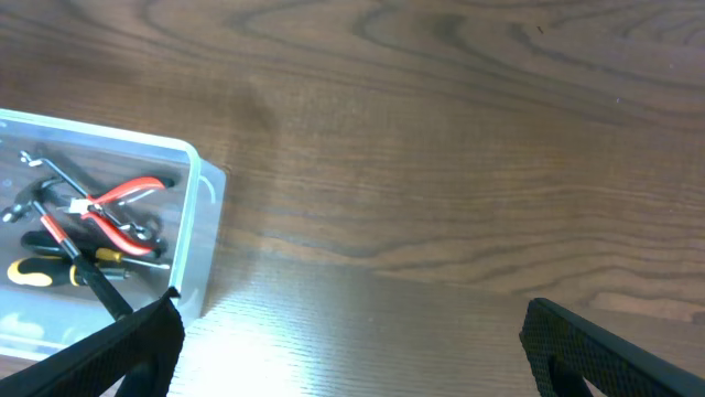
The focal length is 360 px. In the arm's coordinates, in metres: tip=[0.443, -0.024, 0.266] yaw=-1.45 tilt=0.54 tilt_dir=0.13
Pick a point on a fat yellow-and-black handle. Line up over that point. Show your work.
Fat yellow-and-black handle: pixel (38, 270)
Where the gripper would land: (352, 259)
Offset right in the image ≈ -0.310 m
Offset up in the image ≈ -0.012 m
Image right, in the arm's axes = (cos(yaw), sin(yaw)) = (cos(-1.45), sin(-1.45)) = (0.121, -0.993)
Image up, in the arm's axes = (-sin(yaw), cos(yaw)) = (0.993, 0.121)
Move = offset right · image right + offset up · image up = -0.310 · (0.121, -0.993) + (-0.012) · (0.993, 0.121) = (-0.049, 0.306) m
New position = tip + move = (0.443, -0.024) + (-0.049, 0.306) = (0.394, 0.282) m
Distance to move = √((-0.049)² + 0.306²) = 0.310 m
Lined up before the move (within 0.02 m)? 0.310 ≥ 0.02, so no
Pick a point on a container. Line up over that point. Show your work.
Container: pixel (52, 315)
Where the gripper would land: (352, 259)
Offset right in the image ≈ -0.317 m
Offset up in the image ≈ -0.061 m
Image right, in the arm's axes = (cos(yaw), sin(yaw)) = (cos(-1.45), sin(-1.45)) = (0.121, -0.993)
Image up, in the arm's axes = (-sin(yaw), cos(yaw)) = (0.993, 0.121)
Move = offset right · image right + offset up · image up = -0.317 · (0.121, -0.993) + (-0.061) · (0.993, 0.121) = (-0.099, 0.307) m
New position = tip + move = (0.443, -0.024) + (-0.099, 0.307) = (0.344, 0.283) m
Distance to move = √((-0.099)² + 0.307²) = 0.323 m
Lined up before the move (within 0.02 m)? 0.323 ≥ 0.02, so no
